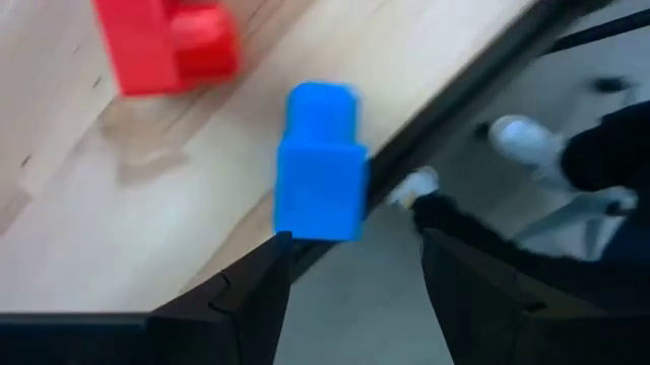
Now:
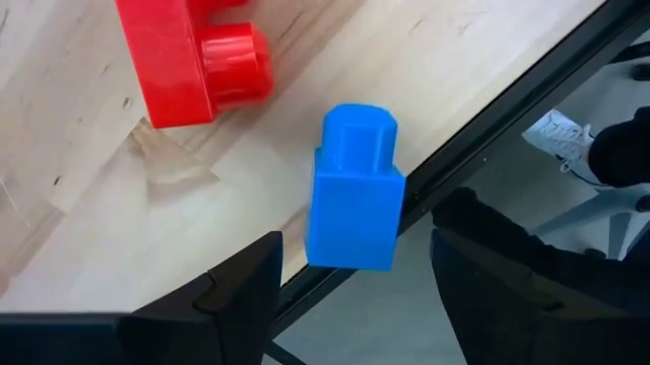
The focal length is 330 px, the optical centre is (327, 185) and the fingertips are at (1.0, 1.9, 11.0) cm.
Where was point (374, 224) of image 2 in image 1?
[338, 193]
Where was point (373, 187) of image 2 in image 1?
[337, 157]
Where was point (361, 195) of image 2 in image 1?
[326, 166]
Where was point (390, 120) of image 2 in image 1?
[353, 93]
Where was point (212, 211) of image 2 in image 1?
[183, 191]
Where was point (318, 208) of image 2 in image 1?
[284, 180]
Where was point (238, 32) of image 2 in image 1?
[204, 12]
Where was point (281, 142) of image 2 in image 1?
[249, 123]
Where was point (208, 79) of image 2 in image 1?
[176, 53]
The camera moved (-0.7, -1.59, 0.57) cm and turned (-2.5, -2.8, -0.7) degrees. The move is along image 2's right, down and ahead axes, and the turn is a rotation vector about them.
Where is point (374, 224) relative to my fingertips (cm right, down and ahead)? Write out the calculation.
Match in image 1: (338, 193)
Lens distortion: small
Without the rotation = (338, 193) rotated by (2.5, 2.8, 0.7) degrees = (354, 179)
Parallax in y = 179 − 224 = -45 px
Pixels from centre = 179 − 185 = -6 px
Depth = (focal length × move down − pixels from centre × move ahead) / parallax = (330 × (-1.59) − (-6) × 0.57) / (-45) = (-524.7 − (-3.42)) / (-45) = -521.28 / (-45) = 11.6 cm
Right of the camera = (x − centre x) × depth / focal length = (374 − 327) × 11.6 / 330 = 1.7 cm
Down from the camera = (y − centre y) × depth / focal length = (224 − 185) × 11.6 / 330 = 1.4 cm
From the fingertips = (right, down, depth) − fingertips = (1.7, 1.4, 11.6) − (1.0, 1.9, 11.0) = (0.7, -0.5, 0.6) cm
Between the fingers? maybe
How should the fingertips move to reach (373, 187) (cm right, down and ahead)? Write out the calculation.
Match in image 1: (337, 157)
Lens distortion: small
Without the rotation = (337, 157) rotated by (2.5, 2.8, 0.7) degrees = (354, 143)
Parallax in y = 143 − 187 = -44 px
Pixels from centre = 143 − 185 = -42 px
Depth = (focal length × move down − pixels from centre × move ahead) / parallax = (330 × (-1.59) − (-42) × 0.57) / (-44) = (-524.7 − (-23.94)) / (-44) = -500.76 / (-44) = 11.4 cm
Right of the camera = (x − centre x) × depth / focal length = (373 − 327) × 11.4 / 330 = 1.6 cm
Down from the camera = (y − centre y) × depth / focal length = (187 − 185) × 11.4 / 330 = 0.1 cm
From the fingertips = (right, down, depth) − fingertips = (1.6, 0.1, 11.4) − (1.0, 1.9, 11.0) = (0.6, -1.8, 0.4) cm
Between the fingers? maybe
